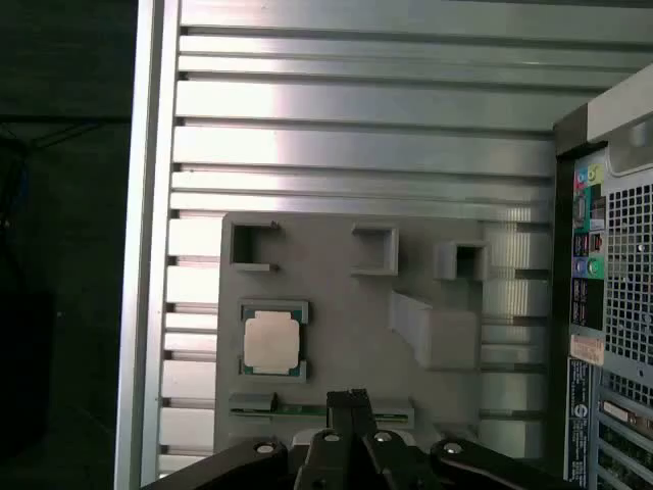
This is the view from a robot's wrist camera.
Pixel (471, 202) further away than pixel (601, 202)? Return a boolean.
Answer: True
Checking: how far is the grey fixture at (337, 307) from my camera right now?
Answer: Approximately 33.4 cm.
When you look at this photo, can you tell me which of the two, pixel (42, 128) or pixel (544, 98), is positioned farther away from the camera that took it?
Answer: Pixel (42, 128).
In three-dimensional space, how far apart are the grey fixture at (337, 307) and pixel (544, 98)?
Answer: Approximately 25.2 cm.
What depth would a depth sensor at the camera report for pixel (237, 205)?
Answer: Approximately 34.5 cm.
